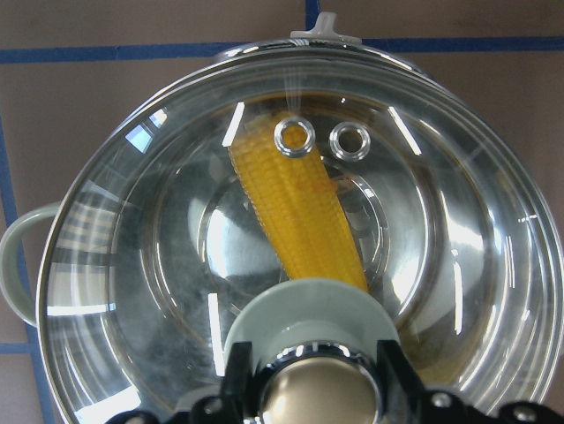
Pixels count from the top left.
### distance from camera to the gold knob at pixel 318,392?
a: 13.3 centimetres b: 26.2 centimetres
a

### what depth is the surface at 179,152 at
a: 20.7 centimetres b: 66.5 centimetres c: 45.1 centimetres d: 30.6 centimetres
a

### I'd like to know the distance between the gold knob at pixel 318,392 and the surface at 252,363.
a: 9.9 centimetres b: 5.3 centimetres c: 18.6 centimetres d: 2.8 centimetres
d

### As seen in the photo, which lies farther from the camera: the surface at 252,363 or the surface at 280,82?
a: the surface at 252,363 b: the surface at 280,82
b

